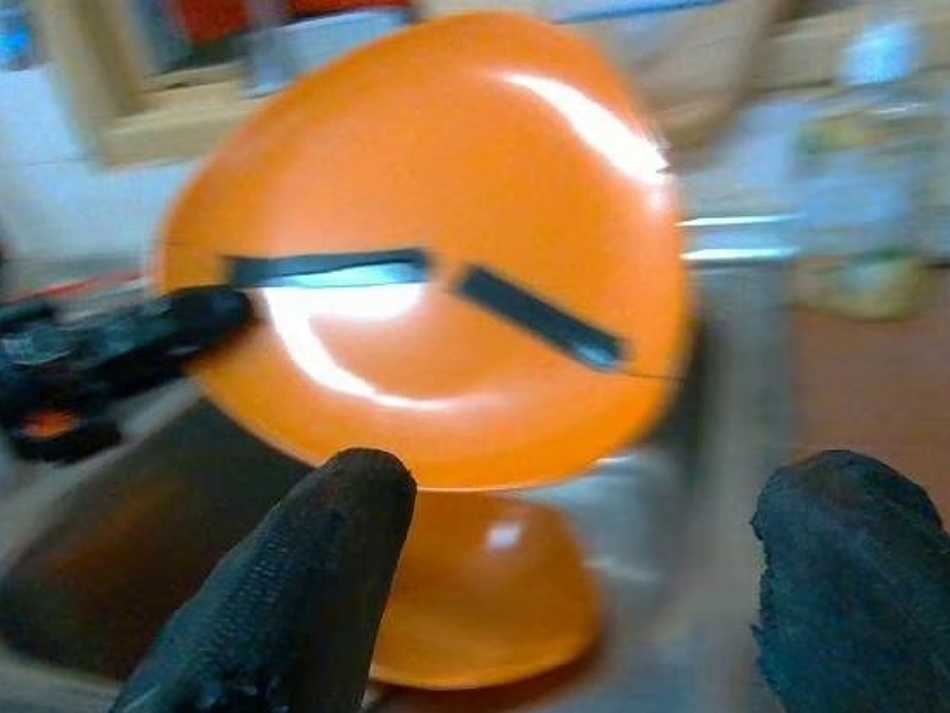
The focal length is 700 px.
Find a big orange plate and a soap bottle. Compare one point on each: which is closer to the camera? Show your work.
Big orange plate: at (471, 154), depth ~ 31.3 cm
Soap bottle: at (867, 142), depth ~ 37.4 cm
Comparison: 31.3 < 37.4
Closer: big orange plate
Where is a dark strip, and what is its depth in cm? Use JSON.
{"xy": [584, 341], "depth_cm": 28.0}
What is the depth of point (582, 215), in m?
0.293
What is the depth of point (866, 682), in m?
0.072
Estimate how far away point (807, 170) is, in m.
0.406
